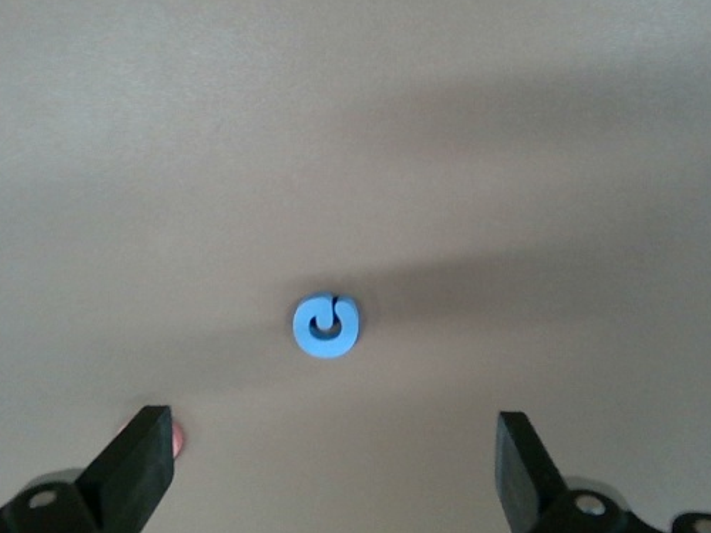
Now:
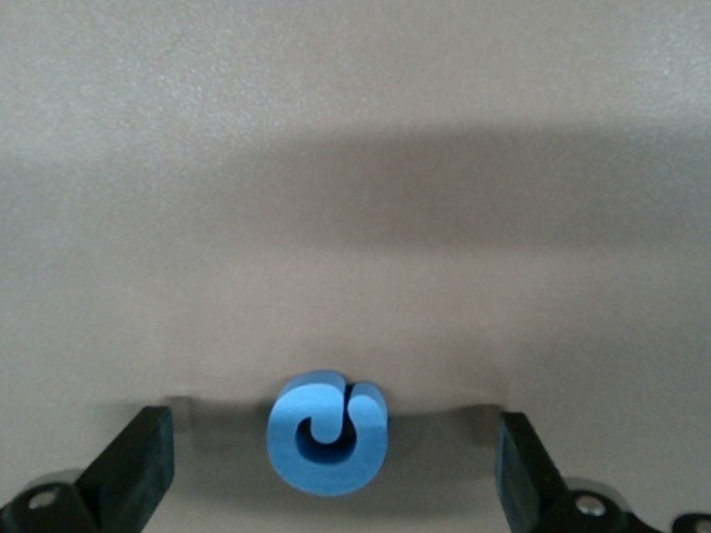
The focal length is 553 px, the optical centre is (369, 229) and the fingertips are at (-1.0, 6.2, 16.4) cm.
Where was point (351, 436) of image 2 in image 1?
[338, 324]
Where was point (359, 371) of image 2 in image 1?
[347, 287]
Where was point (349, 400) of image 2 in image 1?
[335, 304]
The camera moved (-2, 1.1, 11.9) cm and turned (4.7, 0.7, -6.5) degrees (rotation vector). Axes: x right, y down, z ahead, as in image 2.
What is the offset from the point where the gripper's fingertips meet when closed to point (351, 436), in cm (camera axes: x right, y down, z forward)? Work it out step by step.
Match in image 1: (338, 324)
Lens distortion: small
Corrected for the turn = (338, 324) rotated by (-4.7, -0.7, 6.5) degrees = (317, 367)
Parallax in y = 367 - 436 = -69 px
Pixels from centre = 367 - 229 = 138 px
Depth = (focal length * move down - pixels from centre * move ahead) / parallax = (553 * 1.1 - 138 * 11.9) / (-69) = (608.3 - 1642.2) / (-69) = -1033.9 / (-69) = 15.0 cm
Right of the camera = (x - centre x) * depth / focal length = (351 - 369) * 15.0 / 553 = -0.5 cm
Down from the camera = (y - centre y) * depth / focal length = (436 - 229) * 15.0 / 553 = 5.6 cm
From the fingertips = (right, down, depth) - fingertips = (-0.5, 5.6, 15.0) - (-1.0, 6.2, 16.4) = (0.5, -0.6, -1.4) cm
If I closed now, would that point be between the fingertips? yes
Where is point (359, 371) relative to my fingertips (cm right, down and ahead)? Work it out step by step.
Match in image 1: (347, 287)
Lens distortion: small
Corrected for the turn = (347, 287) rotated by (-4.7, -0.7, 6.5) degrees = (331, 330)
Parallax in y = 330 - 371 = -41 px
Pixels from centre = 330 - 229 = 101 px
Depth = (focal length * move down - pixels from centre * move ahead) / parallax = (553 * 1.1 - 101 * 11.9) / (-41) = (608.3 - 1201.9) / (-41) = -593.6 / (-41) = 14.5 cm
Right of the camera = (x - centre x) * depth / focal length = (359 - 369) * 14.5 / 553 = -0.3 cm
Down from the camera = (y - centre y) * depth / focal length = (371 - 229) * 14.5 / 553 = 3.7 cm
From the fingertips = (right, down, depth) - fingertips = (-0.3, 3.7, 14.5) - (-1.0, 6.2, 16.4) = (0.7, -2.5, -1.9) cm
If I closed now, would that point be between the fingertips? no
